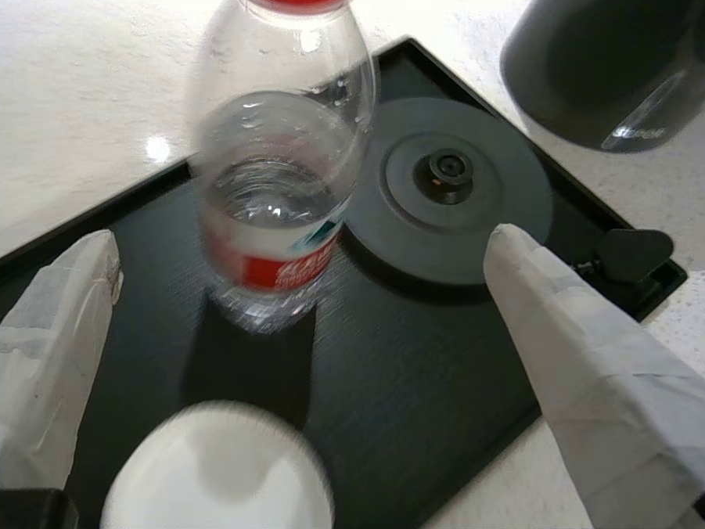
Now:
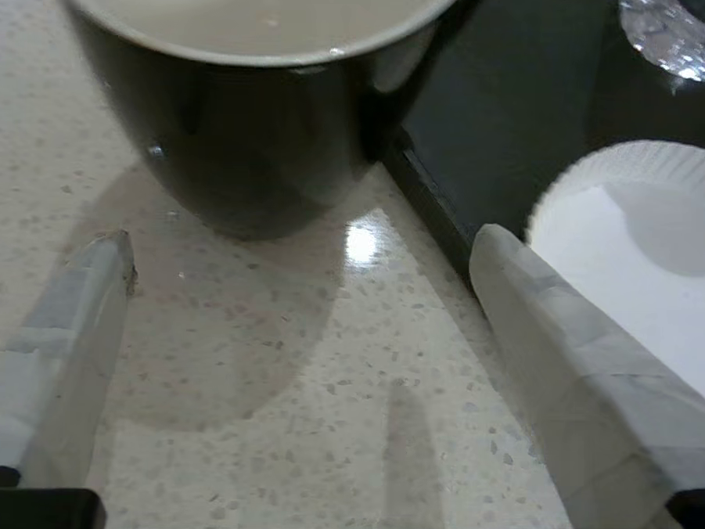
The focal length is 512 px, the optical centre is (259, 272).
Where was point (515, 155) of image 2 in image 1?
[140, 408]
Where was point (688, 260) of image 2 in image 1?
[241, 488]
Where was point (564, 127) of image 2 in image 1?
[179, 377]
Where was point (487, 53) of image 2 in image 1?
[129, 316]
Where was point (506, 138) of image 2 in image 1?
[136, 393]
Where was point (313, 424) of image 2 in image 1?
out of view
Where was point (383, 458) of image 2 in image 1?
out of view
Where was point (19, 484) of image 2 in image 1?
on the gripper
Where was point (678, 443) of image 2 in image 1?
on the gripper
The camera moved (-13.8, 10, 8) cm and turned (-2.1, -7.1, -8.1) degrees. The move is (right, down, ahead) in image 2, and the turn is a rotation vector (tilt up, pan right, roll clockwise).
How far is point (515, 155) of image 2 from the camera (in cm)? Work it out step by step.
Same point in image 1: (140, 408)
Lens distortion: small
Corrected for the turn = (140, 408) rotated by (2.1, 7.1, 8.1) degrees = (190, 372)
Disparity in x = 190 − 515 = -325 px
Pixels from centre = 190 − 259 = -69 px
Depth = (focal length × move right − pixels from centre × move ahead) / disparity = (512 × (-13.8) − (-69) × 8) / (-325) = (-7065.6 − (-552)) / (-325) = -6513.6 / (-325) = 20.0 cm
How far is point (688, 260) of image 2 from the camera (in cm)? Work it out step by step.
Same point in image 1: (241, 488)
Lens distortion: small
Corrected for the turn = (241, 488) rotated by (2.1, 7.1, 8.1) degrees = (276, 466)
Disparity in x = 276 − 688 = -412 px
Pixels from centre = 276 − 259 = 17 px
Depth = (focal length × move right − pixels from centre × move ahead) / disparity = (512 × (-13.8) − 17 × 8) / (-412) = (-7065.6 − 136) / (-412) = -7201.6 / (-412) = 17.5 cm
